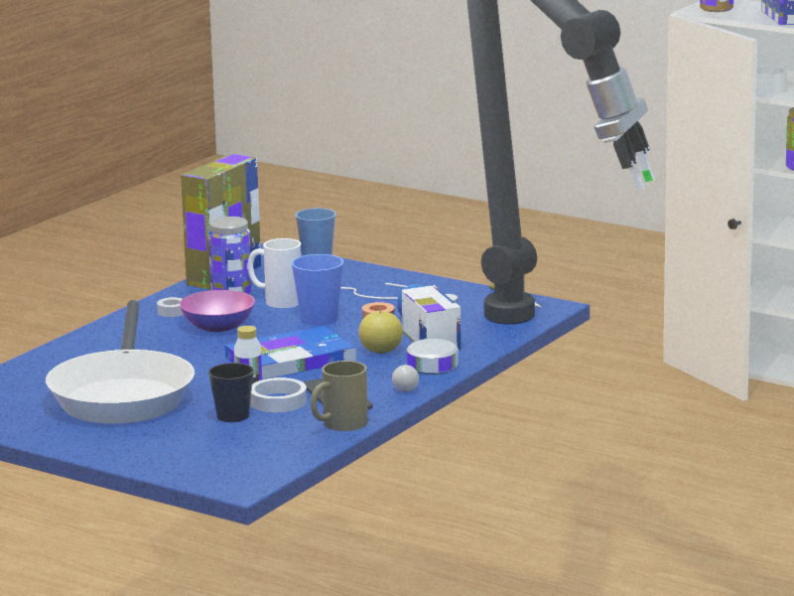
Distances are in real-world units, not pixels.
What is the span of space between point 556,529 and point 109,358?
1.55 metres

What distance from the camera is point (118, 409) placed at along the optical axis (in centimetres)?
403.5

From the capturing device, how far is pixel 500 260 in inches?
174.29

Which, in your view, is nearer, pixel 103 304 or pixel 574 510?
pixel 574 510

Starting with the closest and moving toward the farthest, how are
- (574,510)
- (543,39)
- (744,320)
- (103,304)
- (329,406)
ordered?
(329,406)
(574,510)
(744,320)
(103,304)
(543,39)

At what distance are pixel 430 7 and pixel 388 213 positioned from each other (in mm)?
631

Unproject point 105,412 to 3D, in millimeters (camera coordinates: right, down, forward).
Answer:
(-461, 182, 4040)

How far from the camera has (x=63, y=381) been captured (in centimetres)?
417.4

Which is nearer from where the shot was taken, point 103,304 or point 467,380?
point 467,380

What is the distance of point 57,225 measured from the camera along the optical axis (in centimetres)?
761.7

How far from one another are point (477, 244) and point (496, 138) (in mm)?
2987

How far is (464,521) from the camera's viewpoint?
5539 mm

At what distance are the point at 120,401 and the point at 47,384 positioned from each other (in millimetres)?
150

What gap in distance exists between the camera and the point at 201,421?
4.06 meters

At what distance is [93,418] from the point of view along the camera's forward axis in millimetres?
4058

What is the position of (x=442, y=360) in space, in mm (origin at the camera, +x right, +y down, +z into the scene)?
(75, 103, 4226)

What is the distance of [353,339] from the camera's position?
4405 mm

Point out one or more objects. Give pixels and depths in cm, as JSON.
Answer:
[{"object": "bowl", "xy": [217, 309], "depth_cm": 452.0}]
